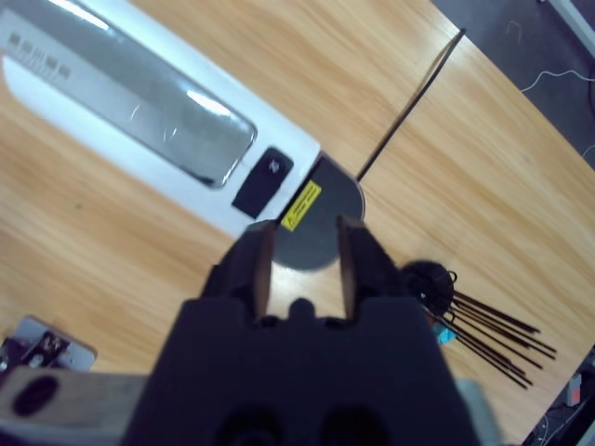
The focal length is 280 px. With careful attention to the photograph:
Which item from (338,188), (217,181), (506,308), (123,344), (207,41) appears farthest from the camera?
(506,308)

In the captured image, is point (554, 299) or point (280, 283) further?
point (554, 299)

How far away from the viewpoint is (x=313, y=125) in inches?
15.44

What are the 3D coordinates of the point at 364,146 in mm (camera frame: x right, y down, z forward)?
(89, -132, 407)

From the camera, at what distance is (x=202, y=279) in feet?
1.31

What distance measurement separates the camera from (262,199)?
0.18 m

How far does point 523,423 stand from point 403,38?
0.73 m

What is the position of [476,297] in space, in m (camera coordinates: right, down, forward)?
(0.294, 0.107, 0.471)

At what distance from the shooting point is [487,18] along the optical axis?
113.9 cm

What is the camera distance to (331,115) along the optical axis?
0.39 metres

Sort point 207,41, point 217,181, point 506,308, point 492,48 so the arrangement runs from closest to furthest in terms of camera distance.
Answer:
point 217,181 → point 207,41 → point 506,308 → point 492,48

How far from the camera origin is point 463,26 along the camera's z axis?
112.8cm

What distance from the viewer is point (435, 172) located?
0.43 metres

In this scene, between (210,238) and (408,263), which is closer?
(210,238)

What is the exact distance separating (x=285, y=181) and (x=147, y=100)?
0.10 m

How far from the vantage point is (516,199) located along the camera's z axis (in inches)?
17.92

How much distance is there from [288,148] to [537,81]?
63.50 inches

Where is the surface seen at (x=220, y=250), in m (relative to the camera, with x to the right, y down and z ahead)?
(-0.121, 0.021, 0.398)

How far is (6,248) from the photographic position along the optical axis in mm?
355

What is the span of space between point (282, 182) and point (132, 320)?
0.35 metres

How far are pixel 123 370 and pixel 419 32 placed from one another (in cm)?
65.2

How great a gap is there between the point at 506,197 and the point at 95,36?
1.787 ft

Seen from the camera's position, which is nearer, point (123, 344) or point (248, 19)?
point (248, 19)
